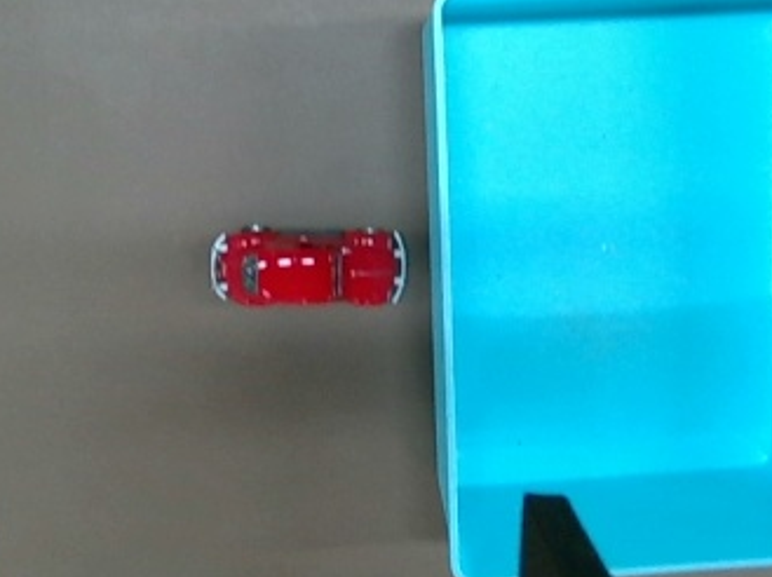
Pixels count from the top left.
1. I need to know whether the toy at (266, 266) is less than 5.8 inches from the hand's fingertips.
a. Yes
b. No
b.
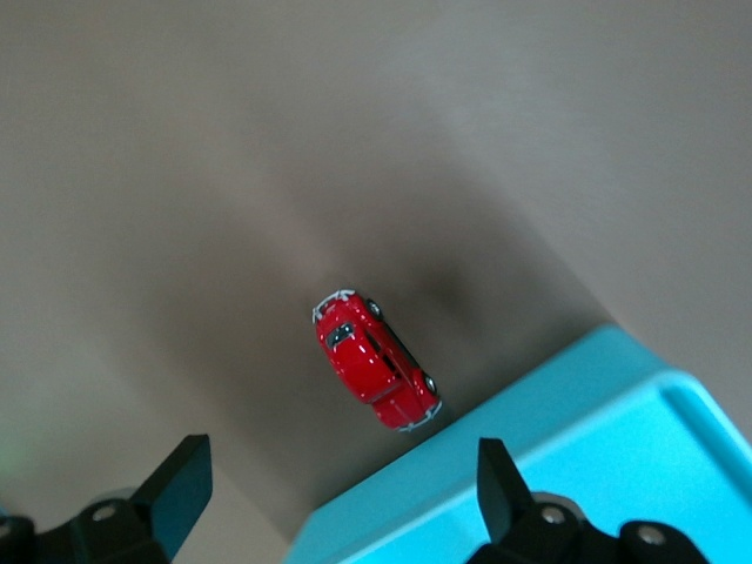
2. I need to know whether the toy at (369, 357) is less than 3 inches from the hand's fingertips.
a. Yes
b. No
b.
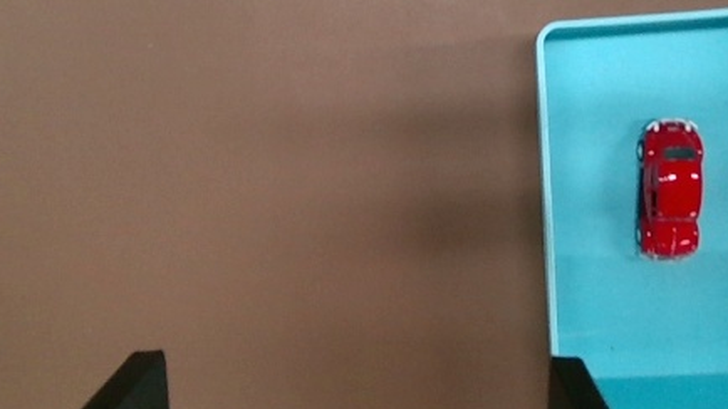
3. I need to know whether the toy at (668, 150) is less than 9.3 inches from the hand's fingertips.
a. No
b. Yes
a.
